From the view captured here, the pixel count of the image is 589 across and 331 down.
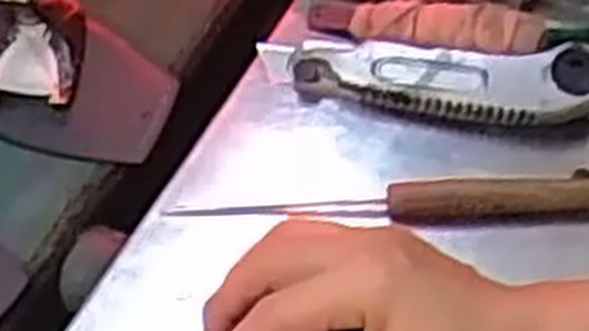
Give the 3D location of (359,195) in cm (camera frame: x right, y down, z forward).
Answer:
(3.0, 1.4, 56.4)

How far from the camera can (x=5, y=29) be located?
0.616 meters

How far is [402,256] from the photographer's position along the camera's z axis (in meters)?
0.471

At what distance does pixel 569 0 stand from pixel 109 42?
236 millimetres

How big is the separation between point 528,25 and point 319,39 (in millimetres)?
102

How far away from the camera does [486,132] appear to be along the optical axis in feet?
1.866

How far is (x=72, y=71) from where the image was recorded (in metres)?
0.611

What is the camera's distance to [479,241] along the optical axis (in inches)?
21.46

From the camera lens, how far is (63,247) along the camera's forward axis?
571 millimetres

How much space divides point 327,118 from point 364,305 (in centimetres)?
14.1

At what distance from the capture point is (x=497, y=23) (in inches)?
22.73

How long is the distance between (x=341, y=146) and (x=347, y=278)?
0.386 ft

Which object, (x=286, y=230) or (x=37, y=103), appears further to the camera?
(x=37, y=103)

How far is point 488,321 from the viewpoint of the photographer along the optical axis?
1.526 feet

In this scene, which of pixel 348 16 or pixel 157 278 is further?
pixel 348 16

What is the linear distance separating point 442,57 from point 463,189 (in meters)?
0.067

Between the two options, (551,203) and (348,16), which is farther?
(348,16)

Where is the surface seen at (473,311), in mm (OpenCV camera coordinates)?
(69, 57, 465)

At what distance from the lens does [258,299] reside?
1.594 ft

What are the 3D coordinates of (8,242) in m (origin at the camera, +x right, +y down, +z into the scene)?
(-0.132, 0.036, 0.572)

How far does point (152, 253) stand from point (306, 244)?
0.277ft
